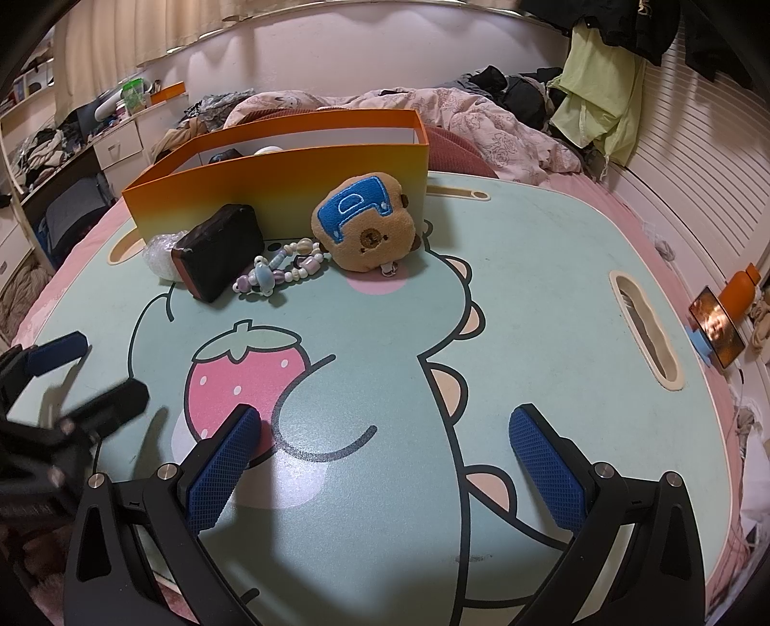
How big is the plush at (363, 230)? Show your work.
Real size ≈ 5.1 cm
Edge pixels: (331, 255), (407, 198)
Size in the image = √((407 - 331)² + (255 - 198)²) = 95 px
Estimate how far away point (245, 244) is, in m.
0.164
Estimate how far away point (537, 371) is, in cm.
12.4
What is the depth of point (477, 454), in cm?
10.1
